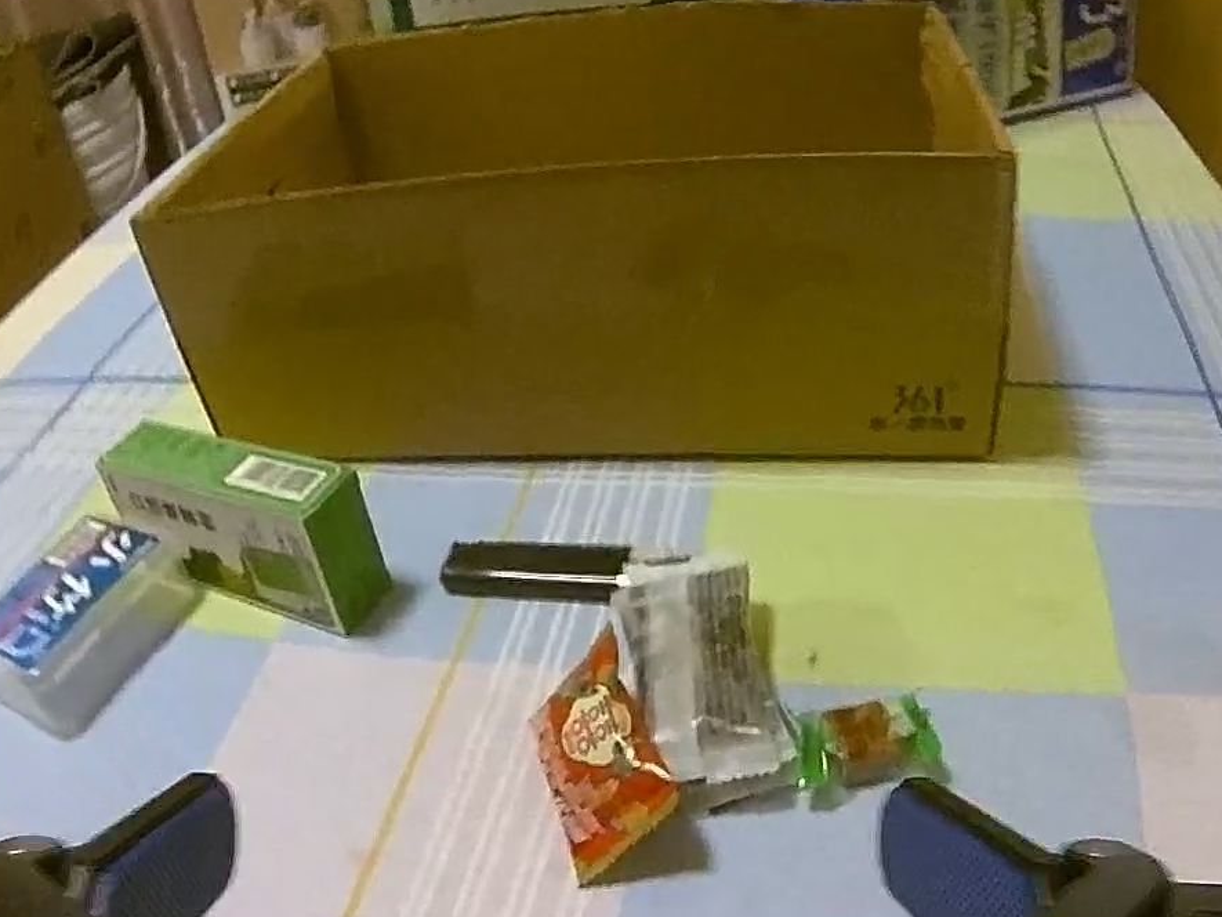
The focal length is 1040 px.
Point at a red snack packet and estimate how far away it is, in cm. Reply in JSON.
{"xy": [602, 772], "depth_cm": 27.6}
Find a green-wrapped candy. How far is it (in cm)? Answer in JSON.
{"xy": [865, 738], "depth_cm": 28.1}
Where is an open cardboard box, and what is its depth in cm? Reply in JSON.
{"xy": [602, 316], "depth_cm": 37.1}
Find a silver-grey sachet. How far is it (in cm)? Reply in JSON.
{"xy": [699, 676], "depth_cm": 29.8}
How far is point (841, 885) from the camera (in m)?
0.262
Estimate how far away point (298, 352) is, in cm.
41.0
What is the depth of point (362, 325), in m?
0.394
